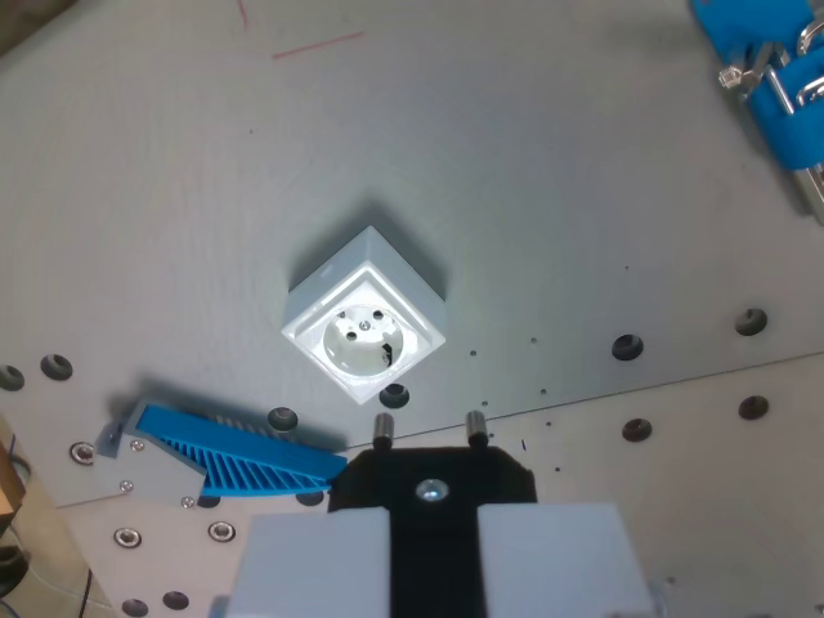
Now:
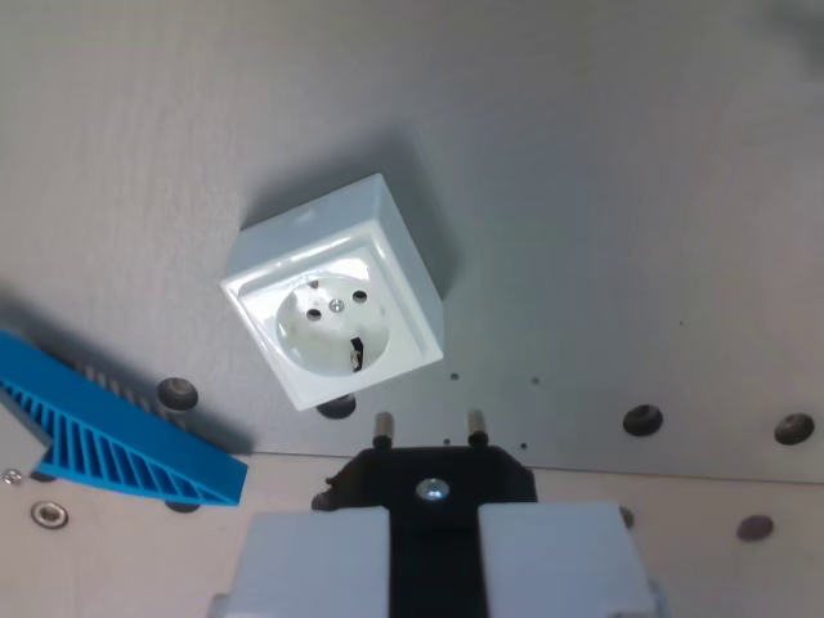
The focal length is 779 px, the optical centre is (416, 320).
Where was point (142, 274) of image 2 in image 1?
[234, 341]
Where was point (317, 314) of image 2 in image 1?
[353, 335]
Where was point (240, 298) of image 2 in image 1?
[296, 338]
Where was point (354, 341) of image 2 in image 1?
[385, 346]
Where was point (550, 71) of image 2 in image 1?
[462, 123]
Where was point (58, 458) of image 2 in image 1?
[214, 482]
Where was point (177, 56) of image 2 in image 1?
[214, 191]
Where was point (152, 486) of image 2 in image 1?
[282, 485]
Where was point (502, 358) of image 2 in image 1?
[503, 330]
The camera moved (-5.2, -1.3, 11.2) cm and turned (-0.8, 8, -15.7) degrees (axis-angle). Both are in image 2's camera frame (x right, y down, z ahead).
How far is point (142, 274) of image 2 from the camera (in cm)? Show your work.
In image 1: (234, 341)
Lens distortion: small
Corrected for the turn = (234, 341) rotated by (0.8, -8, 15.7) degrees = (119, 263)
Disparity in x = 119 - 142 = -23 px
Pixels from centre = 119 - 416 = -297 px
Depth = (focal length · move right - pixels from centre · move ahead) / disparity = (779 · (-5.2) - (-297) · 11.2) / (-23) = (-4050.8 - (-3326.4)) / (-23) = -724.4 / (-23) = 31.5 cm
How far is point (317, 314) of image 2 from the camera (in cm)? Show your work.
In image 1: (353, 335)
Lens distortion: small
Corrected for the turn = (353, 335) rotated by (0.8, -8, 15.7) degrees = (243, 291)
Disparity in x = 243 - 317 = -74 px
Pixels from centre = 243 - 416 = -173 px
Depth = (focal length · move right - pixels from centre · move ahead) / disparity = (779 · (-5.2) - (-173) · 11.2) / (-74) = (-4050.8 - (-1937.6)) / (-74) = -2113.2 / (-74) = 28.6 cm
